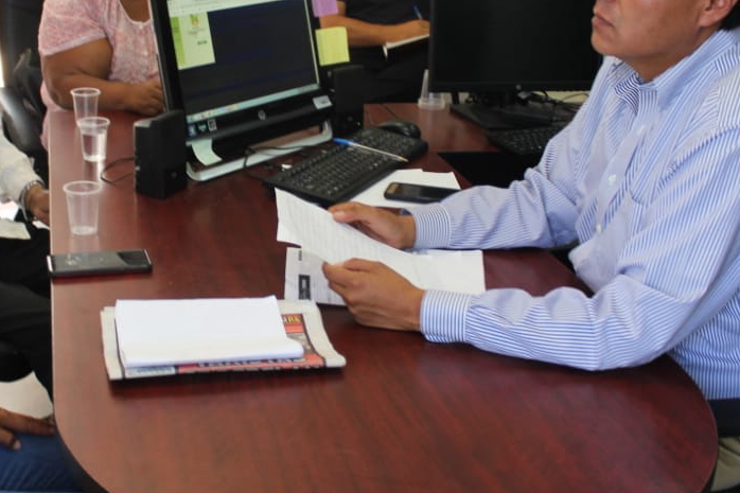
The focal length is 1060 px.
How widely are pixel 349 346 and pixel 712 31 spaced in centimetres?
76

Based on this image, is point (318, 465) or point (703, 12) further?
point (703, 12)

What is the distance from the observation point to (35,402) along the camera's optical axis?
273cm

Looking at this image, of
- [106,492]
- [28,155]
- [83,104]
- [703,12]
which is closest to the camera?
[106,492]

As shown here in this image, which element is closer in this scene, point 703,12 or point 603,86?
point 703,12

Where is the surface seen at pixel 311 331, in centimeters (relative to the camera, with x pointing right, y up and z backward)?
(-8, -12, -149)

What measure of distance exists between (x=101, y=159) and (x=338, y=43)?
0.63m

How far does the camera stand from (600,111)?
200 cm

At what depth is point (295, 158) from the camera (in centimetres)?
232

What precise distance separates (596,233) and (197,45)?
883 millimetres

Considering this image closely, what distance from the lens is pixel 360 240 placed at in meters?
1.78

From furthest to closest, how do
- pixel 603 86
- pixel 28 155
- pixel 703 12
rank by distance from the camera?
1. pixel 28 155
2. pixel 603 86
3. pixel 703 12

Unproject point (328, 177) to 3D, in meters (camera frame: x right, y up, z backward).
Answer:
(-0.08, 0.14, -2.12)

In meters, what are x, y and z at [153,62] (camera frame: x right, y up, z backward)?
(-0.58, 0.49, -2.78)

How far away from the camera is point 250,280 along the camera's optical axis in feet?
5.46

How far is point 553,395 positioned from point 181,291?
574mm

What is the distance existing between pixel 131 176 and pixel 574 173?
88 cm

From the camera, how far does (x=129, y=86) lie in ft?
8.51

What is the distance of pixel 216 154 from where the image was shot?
2.19 metres

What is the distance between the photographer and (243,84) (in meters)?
2.25

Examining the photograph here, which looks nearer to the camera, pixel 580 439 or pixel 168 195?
pixel 580 439

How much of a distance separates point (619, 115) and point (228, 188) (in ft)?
2.50

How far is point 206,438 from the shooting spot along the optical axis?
48.6 inches
